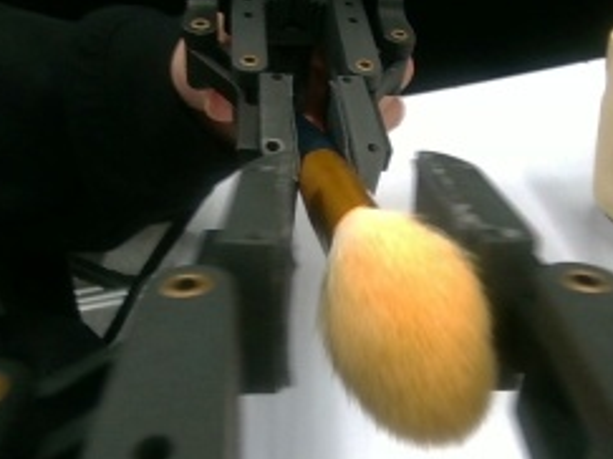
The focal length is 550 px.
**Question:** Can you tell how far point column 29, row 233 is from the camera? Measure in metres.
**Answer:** Its depth is about 0.361 metres.

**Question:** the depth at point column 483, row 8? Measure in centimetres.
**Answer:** Maybe 69.5 centimetres.

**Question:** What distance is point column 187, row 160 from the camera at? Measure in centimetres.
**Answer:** About 30.8 centimetres.

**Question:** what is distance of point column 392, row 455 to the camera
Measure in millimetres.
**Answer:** 238 millimetres or so.

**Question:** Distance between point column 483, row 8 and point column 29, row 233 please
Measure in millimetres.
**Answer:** About 601 millimetres, straight-line.

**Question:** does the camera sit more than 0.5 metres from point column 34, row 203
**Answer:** no

